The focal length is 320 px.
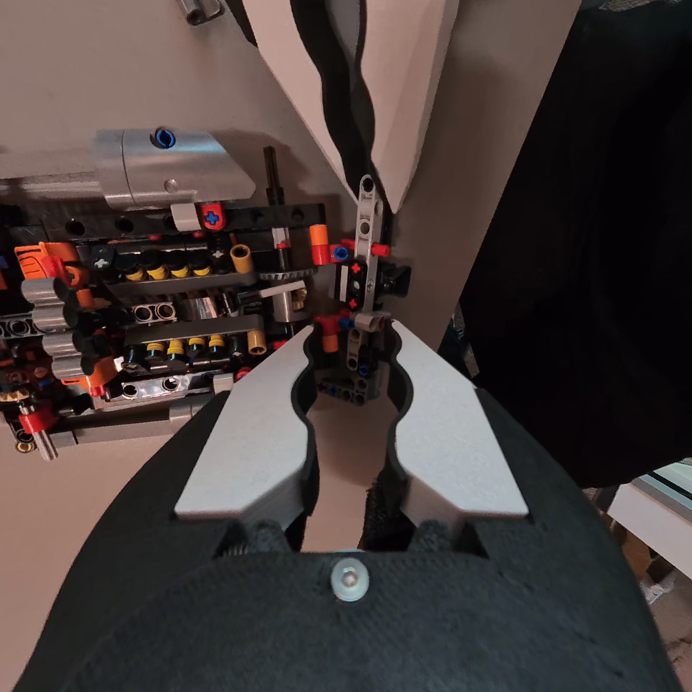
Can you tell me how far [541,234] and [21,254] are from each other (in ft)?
1.20

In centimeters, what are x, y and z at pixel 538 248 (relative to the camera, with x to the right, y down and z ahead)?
(18.8, -9.2, 30.9)

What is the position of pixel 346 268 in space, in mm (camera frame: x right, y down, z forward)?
(1, -34, 146)

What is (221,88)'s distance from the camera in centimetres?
14.1

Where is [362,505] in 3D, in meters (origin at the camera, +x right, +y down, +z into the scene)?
(0.012, 0.108, 0.208)

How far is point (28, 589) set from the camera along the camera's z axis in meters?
0.18

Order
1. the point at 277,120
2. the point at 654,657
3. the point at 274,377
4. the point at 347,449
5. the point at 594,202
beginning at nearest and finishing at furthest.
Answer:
the point at 654,657, the point at 274,377, the point at 277,120, the point at 347,449, the point at 594,202

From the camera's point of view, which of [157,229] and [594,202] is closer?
[157,229]

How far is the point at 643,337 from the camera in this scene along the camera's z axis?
10.47 inches

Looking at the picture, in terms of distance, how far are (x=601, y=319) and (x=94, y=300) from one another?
37.2 cm

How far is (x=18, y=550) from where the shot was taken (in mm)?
172

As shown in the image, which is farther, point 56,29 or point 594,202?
point 594,202

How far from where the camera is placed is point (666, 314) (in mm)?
243

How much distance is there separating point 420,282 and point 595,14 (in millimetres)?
300

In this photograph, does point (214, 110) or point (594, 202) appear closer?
point (214, 110)

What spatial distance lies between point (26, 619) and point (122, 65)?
11.45 inches

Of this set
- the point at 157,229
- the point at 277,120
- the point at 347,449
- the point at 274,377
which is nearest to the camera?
the point at 274,377

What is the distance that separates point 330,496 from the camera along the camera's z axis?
0.20 meters

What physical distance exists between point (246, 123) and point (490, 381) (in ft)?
1.33

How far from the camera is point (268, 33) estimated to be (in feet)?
0.35

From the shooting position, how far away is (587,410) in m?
0.33

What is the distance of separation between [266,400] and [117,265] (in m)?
0.08

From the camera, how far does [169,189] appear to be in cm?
10.7
